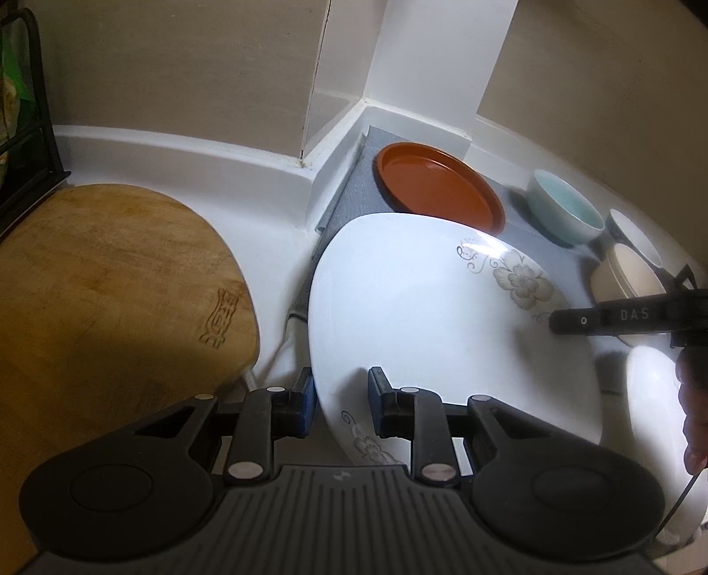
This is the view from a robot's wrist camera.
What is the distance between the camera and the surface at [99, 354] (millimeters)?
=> Approximately 155 millimeters.
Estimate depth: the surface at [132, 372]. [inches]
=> The camera is 6.1 inches from the surface at [132, 372].
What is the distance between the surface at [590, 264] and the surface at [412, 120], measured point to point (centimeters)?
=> Around 29.8 centimeters, point to point.
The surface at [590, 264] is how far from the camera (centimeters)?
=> Close to 34.3 centimeters.
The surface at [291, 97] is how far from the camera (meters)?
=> Around 0.208 meters.
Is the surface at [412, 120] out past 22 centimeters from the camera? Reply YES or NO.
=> YES.
